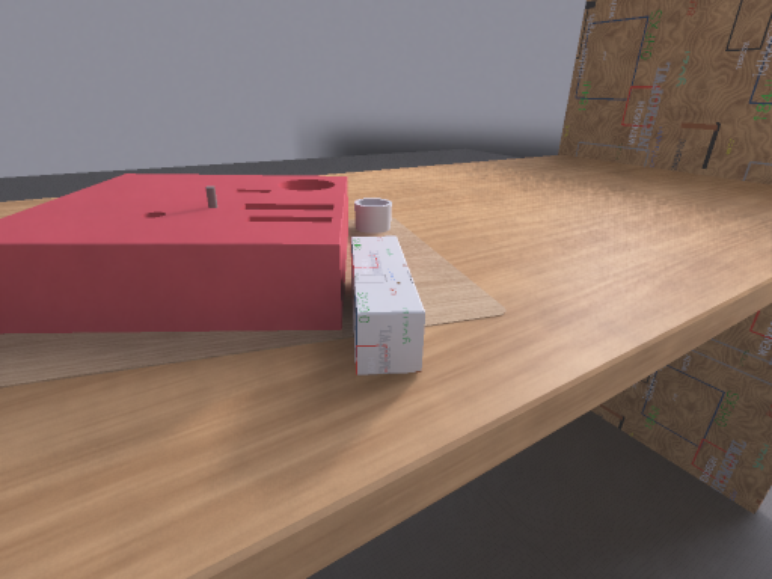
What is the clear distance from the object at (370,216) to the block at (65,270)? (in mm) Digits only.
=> 7
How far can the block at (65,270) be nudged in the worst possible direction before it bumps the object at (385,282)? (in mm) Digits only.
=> 4
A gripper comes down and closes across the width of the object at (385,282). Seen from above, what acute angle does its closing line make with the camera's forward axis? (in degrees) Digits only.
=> 85
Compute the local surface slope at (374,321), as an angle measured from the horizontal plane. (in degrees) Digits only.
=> 89
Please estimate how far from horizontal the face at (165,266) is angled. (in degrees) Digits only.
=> 90
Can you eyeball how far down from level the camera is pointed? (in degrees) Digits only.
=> 25
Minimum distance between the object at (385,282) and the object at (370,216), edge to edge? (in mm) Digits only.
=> 114
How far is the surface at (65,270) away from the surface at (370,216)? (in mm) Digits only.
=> 245
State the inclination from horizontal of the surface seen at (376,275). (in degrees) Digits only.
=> 0
